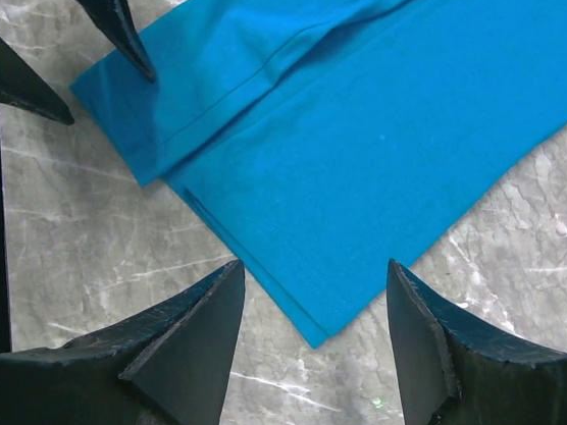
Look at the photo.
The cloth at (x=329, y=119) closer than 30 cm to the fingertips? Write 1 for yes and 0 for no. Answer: 1
